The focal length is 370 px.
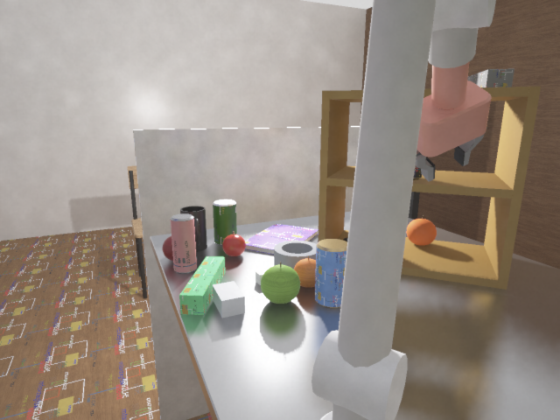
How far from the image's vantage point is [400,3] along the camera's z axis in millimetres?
300

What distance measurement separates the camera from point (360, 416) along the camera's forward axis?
13.83 inches

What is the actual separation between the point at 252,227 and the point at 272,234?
137mm

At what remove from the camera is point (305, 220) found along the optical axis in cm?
131.7

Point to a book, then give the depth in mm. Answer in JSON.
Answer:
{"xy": [278, 235], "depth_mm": 1100}

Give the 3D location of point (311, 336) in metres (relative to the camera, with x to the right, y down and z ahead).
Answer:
(0.052, 0.213, 0.626)

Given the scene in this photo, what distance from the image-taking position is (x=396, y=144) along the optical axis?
314 millimetres

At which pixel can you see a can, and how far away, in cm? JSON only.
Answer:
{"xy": [330, 272], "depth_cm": 69.5}

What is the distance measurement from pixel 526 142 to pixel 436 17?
1.515ft

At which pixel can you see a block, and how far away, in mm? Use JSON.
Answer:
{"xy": [228, 299], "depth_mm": 679}

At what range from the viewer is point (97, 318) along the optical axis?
7.462 feet

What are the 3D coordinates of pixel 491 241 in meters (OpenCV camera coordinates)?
(0.521, 0.079, 0.915)

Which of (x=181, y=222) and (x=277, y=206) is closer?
(x=181, y=222)

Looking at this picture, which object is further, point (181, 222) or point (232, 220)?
point (232, 220)

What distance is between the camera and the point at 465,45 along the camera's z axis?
0.41m

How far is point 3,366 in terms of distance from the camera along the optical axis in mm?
1839

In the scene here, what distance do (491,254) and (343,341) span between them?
0.71 metres

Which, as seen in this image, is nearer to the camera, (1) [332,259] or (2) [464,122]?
(2) [464,122]

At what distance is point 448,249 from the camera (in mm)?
978

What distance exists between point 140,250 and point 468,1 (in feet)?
7.82
